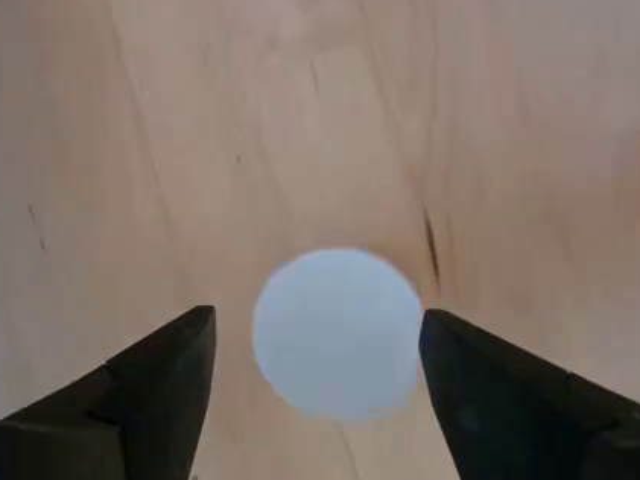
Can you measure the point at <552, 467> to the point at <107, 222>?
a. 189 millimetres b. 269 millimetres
a. 189 millimetres
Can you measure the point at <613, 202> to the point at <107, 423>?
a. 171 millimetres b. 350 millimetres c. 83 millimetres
a. 171 millimetres
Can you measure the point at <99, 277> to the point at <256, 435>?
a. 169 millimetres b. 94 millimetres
b. 94 millimetres
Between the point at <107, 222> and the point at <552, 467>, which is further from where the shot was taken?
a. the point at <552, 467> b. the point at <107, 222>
b. the point at <107, 222>
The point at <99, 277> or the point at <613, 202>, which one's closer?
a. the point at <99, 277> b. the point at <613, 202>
b. the point at <613, 202>
